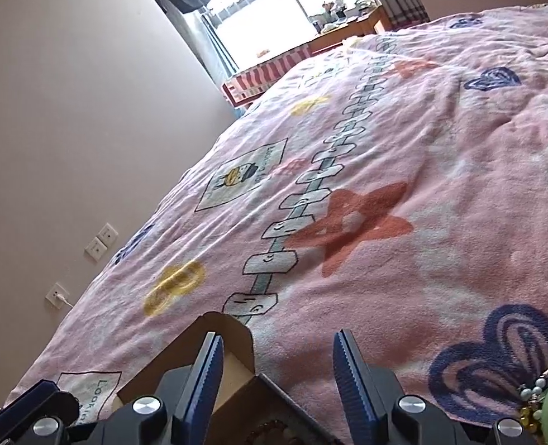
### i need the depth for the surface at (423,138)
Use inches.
19.0 in

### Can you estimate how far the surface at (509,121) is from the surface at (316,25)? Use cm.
182.7 cm

